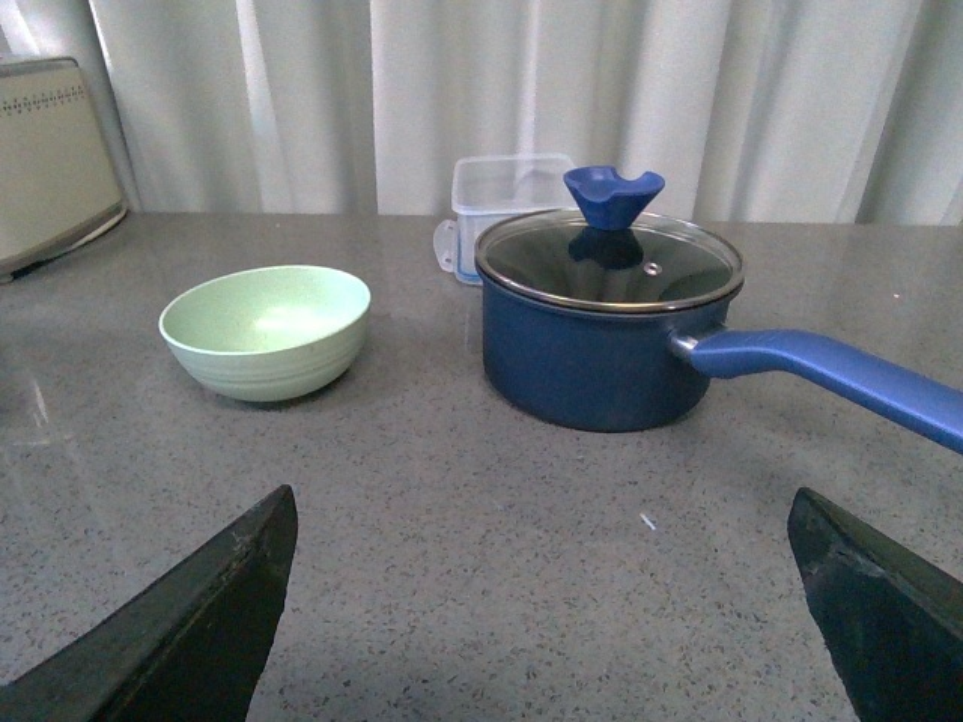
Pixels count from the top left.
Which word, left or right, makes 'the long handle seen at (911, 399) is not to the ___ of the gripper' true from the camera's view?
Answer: left
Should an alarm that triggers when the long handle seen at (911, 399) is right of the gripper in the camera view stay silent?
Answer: no
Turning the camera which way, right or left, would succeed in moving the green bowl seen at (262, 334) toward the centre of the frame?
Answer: left
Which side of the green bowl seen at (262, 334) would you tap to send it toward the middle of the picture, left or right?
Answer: left
